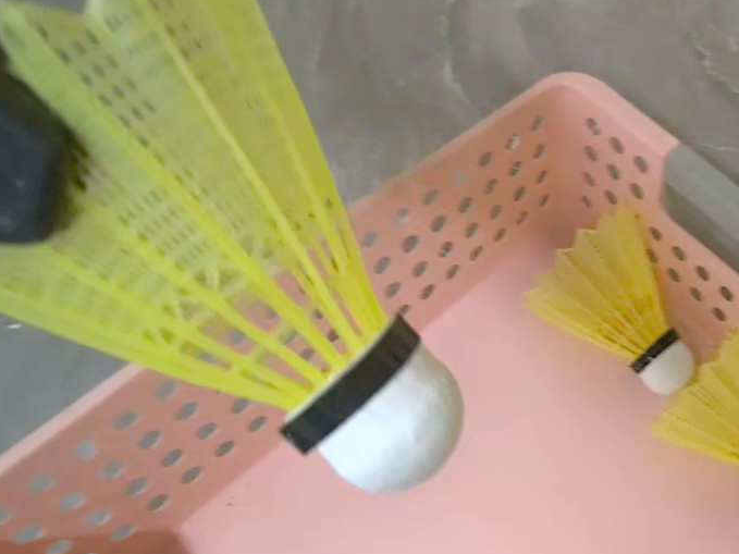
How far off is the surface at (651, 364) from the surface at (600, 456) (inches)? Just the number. 1.9
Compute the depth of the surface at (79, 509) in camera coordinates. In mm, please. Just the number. 311
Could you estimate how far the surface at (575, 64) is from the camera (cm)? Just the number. 46.2
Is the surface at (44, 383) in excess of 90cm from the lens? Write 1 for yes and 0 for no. 0
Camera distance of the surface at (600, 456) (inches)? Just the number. 12.6
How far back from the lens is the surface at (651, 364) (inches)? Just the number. 12.8
